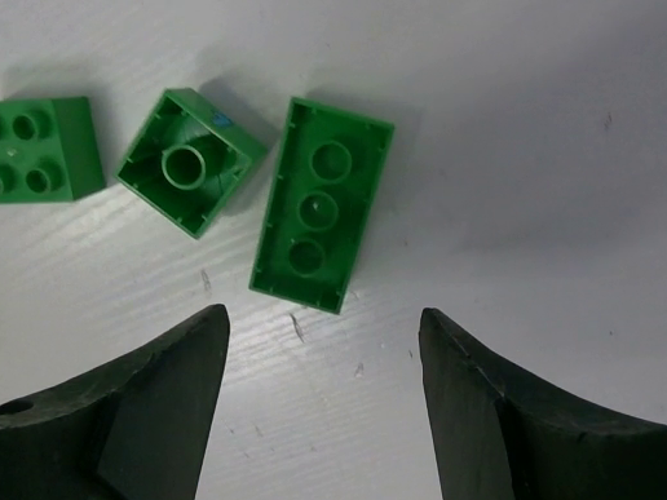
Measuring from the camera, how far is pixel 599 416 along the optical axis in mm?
70

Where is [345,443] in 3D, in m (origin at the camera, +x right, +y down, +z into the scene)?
(0.005, 0.078, 0.203)

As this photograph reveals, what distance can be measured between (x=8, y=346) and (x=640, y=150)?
24.2 centimetres

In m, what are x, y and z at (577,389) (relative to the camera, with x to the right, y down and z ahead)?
(0.089, 0.051, 0.184)

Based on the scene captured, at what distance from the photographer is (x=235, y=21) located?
155 millimetres

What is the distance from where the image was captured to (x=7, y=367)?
0.208 metres

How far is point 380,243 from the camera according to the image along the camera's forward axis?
0.173m

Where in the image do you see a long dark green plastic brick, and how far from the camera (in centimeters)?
(321, 203), 16.1 centimeters

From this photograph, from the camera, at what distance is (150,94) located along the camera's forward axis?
0.542 ft

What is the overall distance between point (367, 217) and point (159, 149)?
0.070 meters

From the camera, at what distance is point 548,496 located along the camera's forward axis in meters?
0.056

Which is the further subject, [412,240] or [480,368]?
[412,240]

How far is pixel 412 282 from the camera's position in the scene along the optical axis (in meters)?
0.177

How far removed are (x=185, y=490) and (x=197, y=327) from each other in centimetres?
3.6

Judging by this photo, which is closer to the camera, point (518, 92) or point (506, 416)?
point (506, 416)

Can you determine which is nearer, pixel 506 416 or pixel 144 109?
pixel 506 416

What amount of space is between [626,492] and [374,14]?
140 mm

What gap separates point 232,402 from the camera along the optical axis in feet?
0.663
